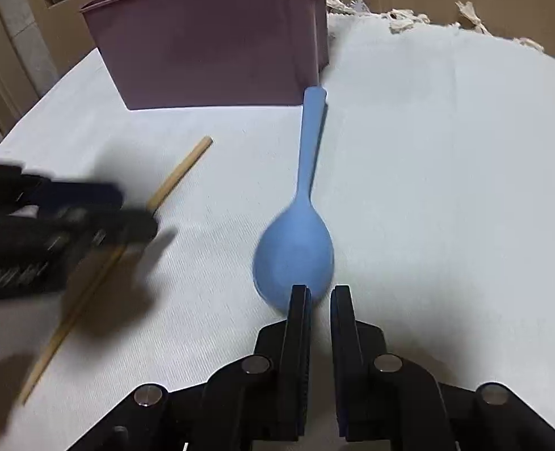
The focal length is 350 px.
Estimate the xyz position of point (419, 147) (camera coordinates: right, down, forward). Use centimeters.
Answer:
(8.5, -4.7, 19.5)

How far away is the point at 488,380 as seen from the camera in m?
0.114

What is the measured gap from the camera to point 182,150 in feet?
0.763

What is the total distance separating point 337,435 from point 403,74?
24.5 cm

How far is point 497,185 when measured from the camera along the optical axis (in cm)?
16.8

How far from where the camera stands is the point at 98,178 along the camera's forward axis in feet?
0.764

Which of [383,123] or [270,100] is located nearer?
[383,123]

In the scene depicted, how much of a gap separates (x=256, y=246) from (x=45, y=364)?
5.51 inches

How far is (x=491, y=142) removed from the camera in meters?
0.187

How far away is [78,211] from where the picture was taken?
0.429 ft

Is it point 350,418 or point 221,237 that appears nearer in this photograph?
point 350,418

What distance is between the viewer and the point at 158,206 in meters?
0.204

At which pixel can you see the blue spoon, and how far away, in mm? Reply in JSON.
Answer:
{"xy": [296, 256], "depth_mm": 151}

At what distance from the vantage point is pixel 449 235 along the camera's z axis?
0.158 meters

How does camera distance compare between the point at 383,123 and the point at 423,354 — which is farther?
the point at 383,123

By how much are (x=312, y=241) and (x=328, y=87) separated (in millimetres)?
143

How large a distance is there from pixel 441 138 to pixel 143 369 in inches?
8.34

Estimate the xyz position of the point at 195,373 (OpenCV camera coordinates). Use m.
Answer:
(-0.037, 0.065, 0.142)
